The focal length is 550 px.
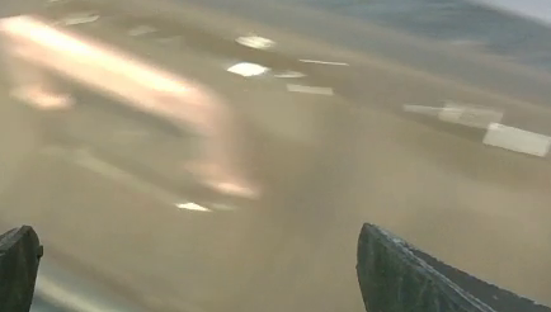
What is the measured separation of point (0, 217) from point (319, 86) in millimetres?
302

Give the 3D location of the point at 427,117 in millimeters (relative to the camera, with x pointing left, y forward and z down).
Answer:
(-121, 470, -31)

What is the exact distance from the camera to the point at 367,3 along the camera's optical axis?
20.65 inches

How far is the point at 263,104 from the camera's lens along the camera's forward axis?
473 millimetres

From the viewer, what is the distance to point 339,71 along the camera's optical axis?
49.3cm

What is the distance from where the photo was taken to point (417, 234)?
1.402 ft

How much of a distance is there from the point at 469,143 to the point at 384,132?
0.214ft

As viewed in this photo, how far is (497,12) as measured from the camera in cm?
51.0

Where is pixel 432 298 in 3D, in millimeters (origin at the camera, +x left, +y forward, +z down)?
(-28, 104, 26)

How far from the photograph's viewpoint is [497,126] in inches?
18.24

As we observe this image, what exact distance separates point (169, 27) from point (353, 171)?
231 millimetres

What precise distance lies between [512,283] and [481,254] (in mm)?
27

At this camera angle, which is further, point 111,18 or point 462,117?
point 111,18

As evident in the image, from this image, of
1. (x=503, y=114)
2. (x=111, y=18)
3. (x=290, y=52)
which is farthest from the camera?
(x=111, y=18)

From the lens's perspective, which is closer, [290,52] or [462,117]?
[462,117]

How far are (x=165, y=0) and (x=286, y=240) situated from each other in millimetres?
279

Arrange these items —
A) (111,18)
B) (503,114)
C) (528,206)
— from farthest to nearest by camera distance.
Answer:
(111,18) > (503,114) > (528,206)

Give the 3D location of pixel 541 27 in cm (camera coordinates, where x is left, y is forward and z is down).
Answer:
(-22.2, 50.0, -10.8)

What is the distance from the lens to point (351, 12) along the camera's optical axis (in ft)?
1.711

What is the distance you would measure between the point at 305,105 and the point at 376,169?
0.080 meters

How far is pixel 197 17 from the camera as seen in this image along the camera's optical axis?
1.748 ft

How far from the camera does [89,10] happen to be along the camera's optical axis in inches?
21.68

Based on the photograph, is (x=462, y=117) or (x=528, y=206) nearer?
(x=528, y=206)
